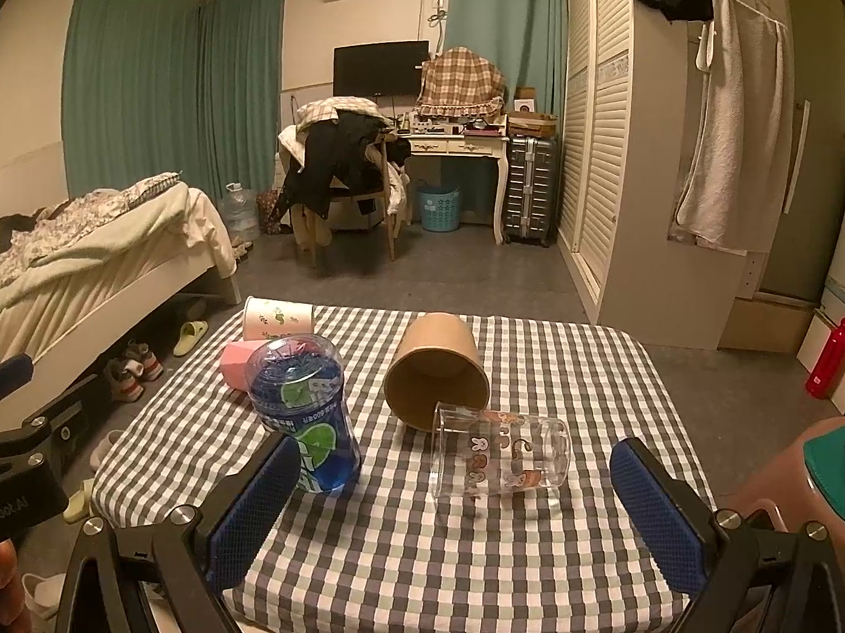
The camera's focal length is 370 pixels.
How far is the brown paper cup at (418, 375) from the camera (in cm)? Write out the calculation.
True span: about 8.5 cm
Endpoints: (383, 387), (478, 355)
Apparent span = sqrt((478 - 383)^2 + (387 - 355)^2) = 100 px
Distance from the camera = focal length * true span / apparent span = 370 * 8.5 / 100 = 31.4 cm
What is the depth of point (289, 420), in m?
0.222
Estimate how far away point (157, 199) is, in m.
1.003
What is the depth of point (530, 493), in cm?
27.0
